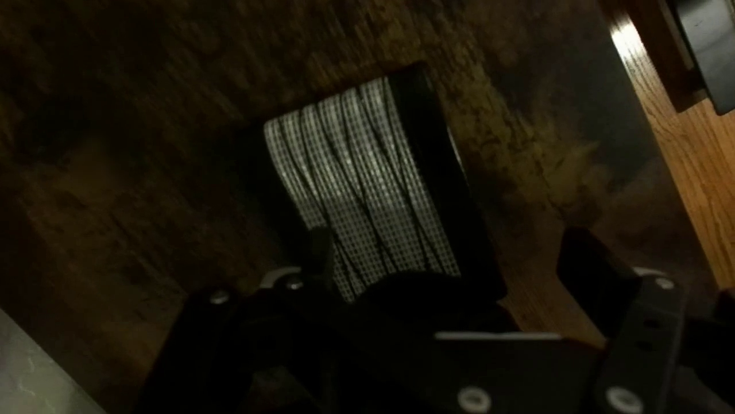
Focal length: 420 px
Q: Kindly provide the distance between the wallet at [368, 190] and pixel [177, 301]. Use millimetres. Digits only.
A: 129
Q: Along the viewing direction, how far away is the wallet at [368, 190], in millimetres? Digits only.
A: 207
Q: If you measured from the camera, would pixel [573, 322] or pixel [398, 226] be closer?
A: pixel [398, 226]
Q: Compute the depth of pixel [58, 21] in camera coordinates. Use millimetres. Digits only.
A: 197
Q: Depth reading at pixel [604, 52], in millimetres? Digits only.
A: 195
